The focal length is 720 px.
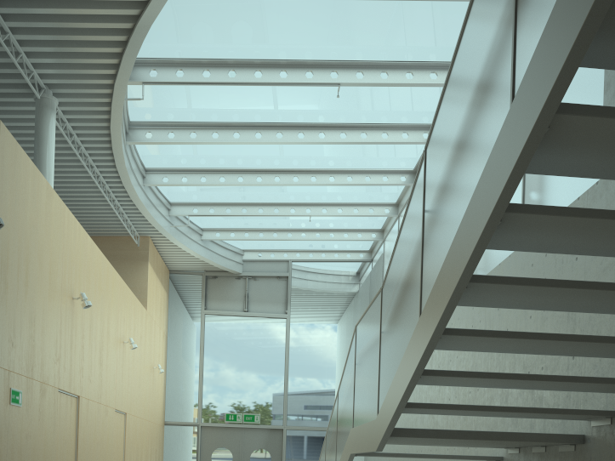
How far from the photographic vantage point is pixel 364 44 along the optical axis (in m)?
9.18

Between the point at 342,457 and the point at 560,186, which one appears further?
the point at 342,457

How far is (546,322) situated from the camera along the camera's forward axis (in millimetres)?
6266

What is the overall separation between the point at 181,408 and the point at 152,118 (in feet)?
25.7

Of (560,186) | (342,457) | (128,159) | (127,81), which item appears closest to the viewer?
(560,186)

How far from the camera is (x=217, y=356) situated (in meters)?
16.9

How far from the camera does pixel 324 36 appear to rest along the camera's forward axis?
9010 millimetres

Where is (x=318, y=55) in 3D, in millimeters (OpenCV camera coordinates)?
(138, -1901, 9378)

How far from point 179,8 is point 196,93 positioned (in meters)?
1.83

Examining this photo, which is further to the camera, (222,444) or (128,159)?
(222,444)

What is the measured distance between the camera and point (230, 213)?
1436 cm

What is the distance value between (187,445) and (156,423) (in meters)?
1.41

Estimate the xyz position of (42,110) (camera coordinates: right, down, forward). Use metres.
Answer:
(-2.86, -1.21, 8.72)

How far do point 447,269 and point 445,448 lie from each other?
248 inches

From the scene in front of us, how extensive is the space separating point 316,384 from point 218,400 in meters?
2.34

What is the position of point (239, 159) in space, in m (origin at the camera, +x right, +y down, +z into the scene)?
(-1.06, -1.04, 12.33)

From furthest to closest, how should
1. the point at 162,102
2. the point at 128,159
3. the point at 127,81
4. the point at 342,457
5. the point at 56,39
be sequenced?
1. the point at 128,159
2. the point at 162,102
3. the point at 127,81
4. the point at 56,39
5. the point at 342,457

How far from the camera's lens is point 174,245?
50.4 feet

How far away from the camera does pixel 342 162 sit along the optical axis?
12.5 m

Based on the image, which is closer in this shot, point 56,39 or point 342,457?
point 342,457

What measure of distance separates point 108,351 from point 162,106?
3.39 metres

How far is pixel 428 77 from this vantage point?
9.64m

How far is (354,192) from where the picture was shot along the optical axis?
45.7ft
